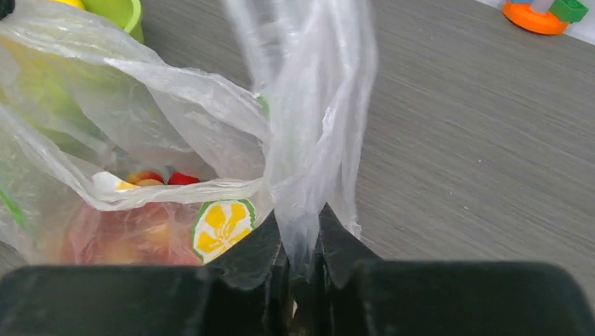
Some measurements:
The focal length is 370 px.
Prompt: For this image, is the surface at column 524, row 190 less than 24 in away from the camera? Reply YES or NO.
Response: YES

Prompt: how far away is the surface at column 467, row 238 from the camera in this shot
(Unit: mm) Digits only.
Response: 377

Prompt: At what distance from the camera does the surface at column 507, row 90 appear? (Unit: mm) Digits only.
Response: 465

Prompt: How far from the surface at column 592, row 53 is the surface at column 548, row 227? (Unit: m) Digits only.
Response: 0.287

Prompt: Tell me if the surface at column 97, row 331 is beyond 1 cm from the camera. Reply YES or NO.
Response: YES

